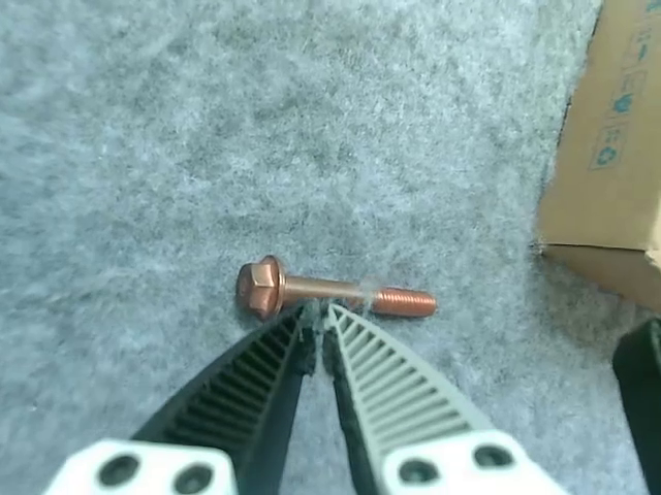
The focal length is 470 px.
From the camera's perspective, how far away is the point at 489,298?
0.191m

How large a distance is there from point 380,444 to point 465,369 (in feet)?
0.377

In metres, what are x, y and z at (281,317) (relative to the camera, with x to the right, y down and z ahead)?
(-0.013, 0.018, 0.122)

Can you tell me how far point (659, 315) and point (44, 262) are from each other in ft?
0.898

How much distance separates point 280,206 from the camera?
0.152m

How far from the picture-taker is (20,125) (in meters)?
0.120

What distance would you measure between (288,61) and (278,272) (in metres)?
0.070

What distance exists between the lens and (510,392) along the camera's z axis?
0.197 metres

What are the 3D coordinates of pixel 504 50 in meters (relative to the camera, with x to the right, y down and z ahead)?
(0.072, -0.082, 0.194)

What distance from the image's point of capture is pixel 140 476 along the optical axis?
7.0 centimetres

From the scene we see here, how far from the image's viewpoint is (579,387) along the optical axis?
217 millimetres

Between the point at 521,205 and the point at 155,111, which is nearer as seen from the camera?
the point at 155,111

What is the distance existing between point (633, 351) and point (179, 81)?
137mm

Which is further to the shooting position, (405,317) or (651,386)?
(405,317)

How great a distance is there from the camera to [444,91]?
0.593 feet

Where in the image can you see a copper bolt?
(331,293)

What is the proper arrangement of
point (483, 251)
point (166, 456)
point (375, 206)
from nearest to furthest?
point (166, 456), point (375, 206), point (483, 251)

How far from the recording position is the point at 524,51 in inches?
7.83
